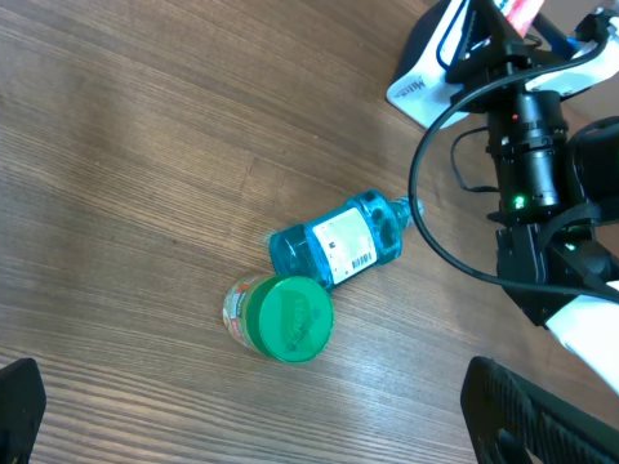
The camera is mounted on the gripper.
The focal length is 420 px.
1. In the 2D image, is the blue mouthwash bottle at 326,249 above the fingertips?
Yes.
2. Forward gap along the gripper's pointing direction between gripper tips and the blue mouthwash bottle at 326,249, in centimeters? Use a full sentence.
For the fingertips to be even with the blue mouthwash bottle at 326,249, the arm must advance 27.2 cm.
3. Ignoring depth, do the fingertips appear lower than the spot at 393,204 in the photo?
Yes.
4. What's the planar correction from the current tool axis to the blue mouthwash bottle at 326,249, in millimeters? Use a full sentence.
To center the blue mouthwash bottle at 326,249 on the tool axis, the gripper moves 67 mm right and 113 mm down.
